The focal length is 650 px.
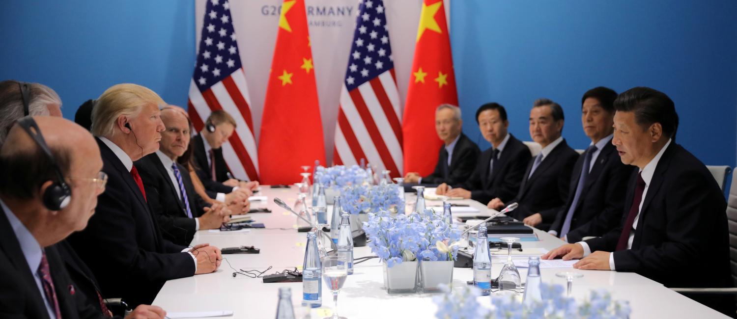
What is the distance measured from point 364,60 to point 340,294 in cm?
527

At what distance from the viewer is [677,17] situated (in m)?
7.08

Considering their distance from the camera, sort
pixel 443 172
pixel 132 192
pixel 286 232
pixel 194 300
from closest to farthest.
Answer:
pixel 194 300
pixel 132 192
pixel 286 232
pixel 443 172

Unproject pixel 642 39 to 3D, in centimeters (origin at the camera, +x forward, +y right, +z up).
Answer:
(716, 302, 132)

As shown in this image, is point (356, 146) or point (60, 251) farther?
point (356, 146)

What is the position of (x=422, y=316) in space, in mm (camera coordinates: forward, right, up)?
(1977, 164, -478)

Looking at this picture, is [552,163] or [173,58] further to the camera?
[173,58]

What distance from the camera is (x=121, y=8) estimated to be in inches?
279

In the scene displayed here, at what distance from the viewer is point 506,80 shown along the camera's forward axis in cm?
741

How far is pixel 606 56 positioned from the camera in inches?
284

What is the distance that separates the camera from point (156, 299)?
2207 millimetres

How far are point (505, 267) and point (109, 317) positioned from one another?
4.29ft

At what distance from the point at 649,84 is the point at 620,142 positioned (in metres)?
4.57

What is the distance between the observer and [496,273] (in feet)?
8.32

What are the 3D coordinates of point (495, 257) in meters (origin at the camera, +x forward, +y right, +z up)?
(2.87, 0.56, -0.43)

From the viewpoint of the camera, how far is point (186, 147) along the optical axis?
427cm

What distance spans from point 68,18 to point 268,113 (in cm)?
237

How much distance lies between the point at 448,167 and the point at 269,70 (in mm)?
2369

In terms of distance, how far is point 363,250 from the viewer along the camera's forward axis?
3088 millimetres

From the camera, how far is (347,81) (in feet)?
24.0

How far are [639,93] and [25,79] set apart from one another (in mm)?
6377

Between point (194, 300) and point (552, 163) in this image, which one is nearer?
point (194, 300)

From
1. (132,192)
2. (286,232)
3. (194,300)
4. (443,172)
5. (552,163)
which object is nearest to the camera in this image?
(194,300)
